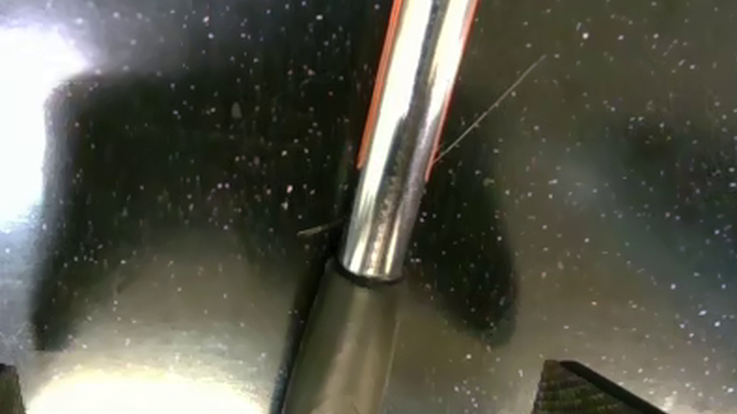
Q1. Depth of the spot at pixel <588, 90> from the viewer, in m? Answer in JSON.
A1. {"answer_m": 0.09}

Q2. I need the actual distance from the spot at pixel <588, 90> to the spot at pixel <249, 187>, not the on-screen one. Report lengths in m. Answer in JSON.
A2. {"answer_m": 0.05}

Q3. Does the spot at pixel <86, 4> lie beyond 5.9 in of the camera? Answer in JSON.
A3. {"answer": false}

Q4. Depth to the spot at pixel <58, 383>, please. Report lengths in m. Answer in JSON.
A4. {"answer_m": 0.10}

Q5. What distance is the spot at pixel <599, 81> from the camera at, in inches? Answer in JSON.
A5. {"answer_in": 4}

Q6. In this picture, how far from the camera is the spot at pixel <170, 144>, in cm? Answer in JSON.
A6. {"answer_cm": 9}

